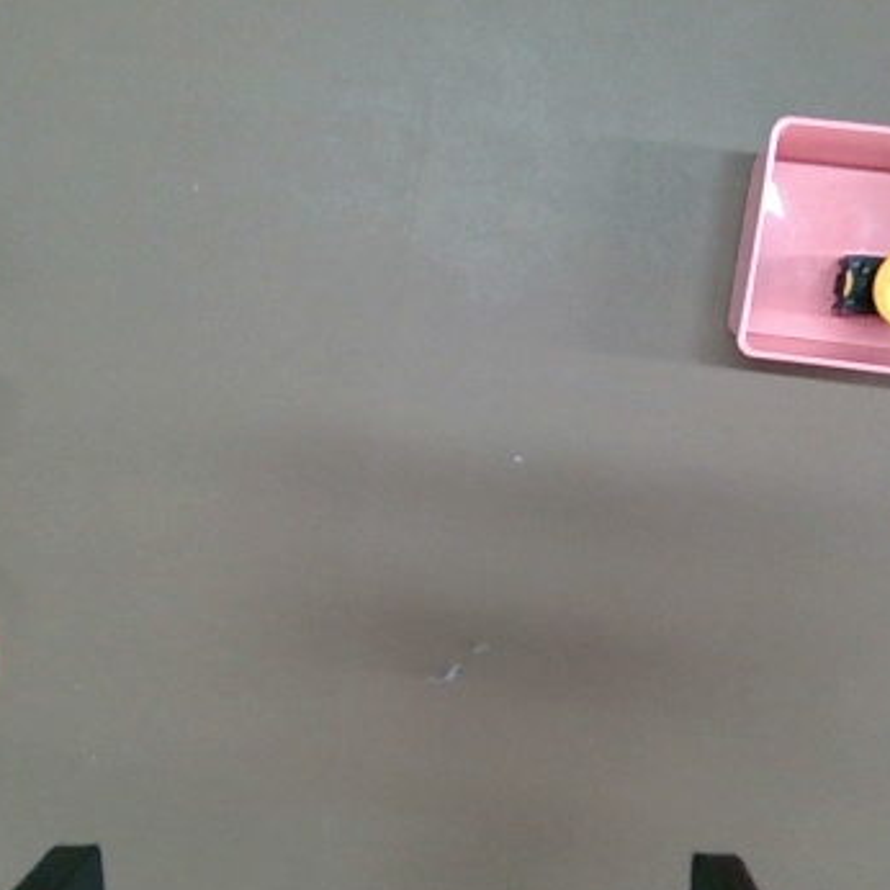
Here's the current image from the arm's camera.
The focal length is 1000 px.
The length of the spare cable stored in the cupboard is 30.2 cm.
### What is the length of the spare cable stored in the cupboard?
The spare cable stored in the cupboard is 30.2 cm long.

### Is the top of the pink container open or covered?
Open

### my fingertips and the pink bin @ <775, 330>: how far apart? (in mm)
about 443 mm

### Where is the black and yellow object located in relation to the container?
Inside the container

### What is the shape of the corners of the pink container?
Rounded

